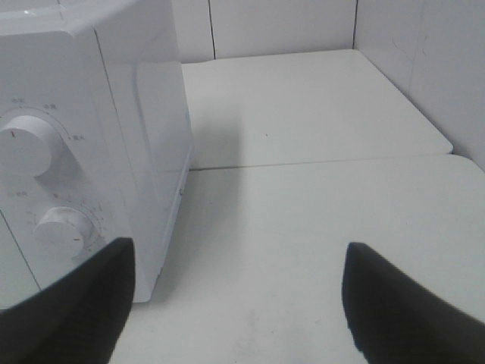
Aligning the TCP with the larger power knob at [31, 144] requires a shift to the left.
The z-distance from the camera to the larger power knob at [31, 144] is 23.9 cm.
